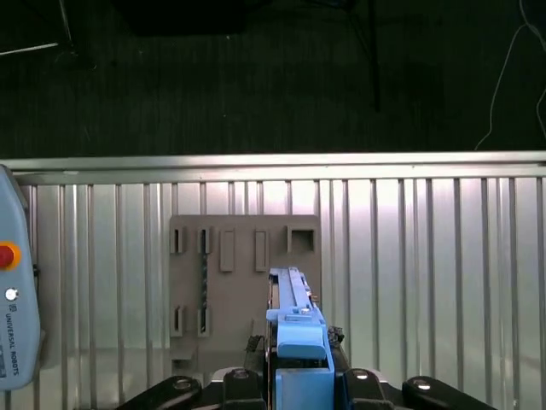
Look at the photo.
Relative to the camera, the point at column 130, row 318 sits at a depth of 467mm.
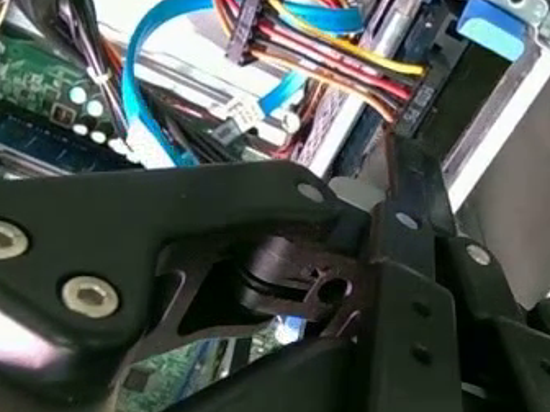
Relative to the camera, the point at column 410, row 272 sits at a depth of 101mm.
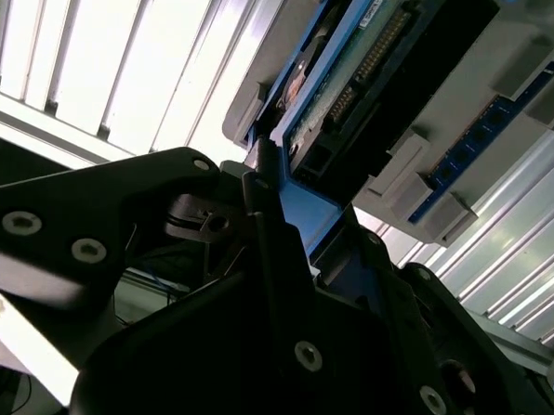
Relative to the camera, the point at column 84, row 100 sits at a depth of 263mm.
